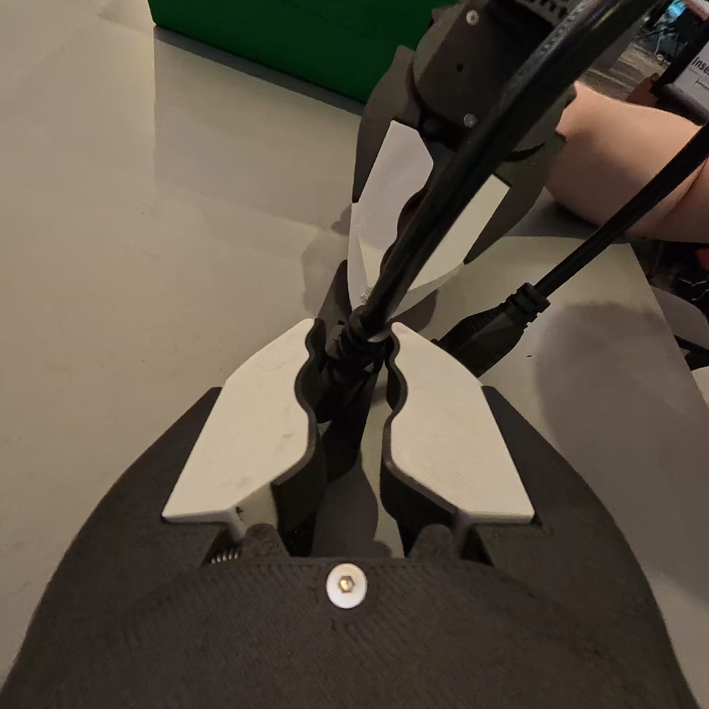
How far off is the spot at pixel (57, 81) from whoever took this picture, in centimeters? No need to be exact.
23 cm

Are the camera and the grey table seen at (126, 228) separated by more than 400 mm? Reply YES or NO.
NO

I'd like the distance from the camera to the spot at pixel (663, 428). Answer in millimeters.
239 mm

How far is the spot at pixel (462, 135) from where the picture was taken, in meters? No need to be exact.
0.16 m

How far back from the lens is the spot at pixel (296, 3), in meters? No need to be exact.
0.26 m

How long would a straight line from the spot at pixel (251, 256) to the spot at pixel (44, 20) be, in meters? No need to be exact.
0.26 m

